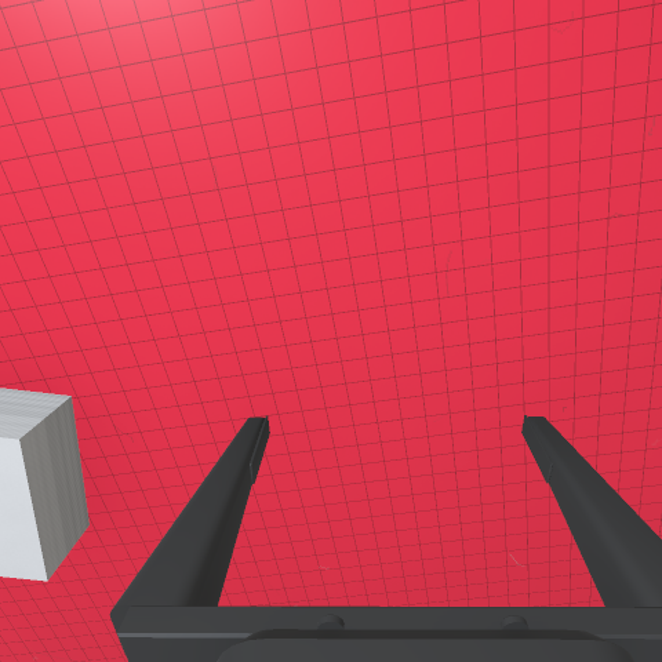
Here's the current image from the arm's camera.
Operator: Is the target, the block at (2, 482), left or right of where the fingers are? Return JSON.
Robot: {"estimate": "left"}
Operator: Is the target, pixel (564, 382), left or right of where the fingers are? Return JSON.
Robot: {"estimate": "right"}
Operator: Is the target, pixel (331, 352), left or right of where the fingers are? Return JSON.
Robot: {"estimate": "left"}
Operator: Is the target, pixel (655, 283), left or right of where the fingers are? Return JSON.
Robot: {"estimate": "right"}
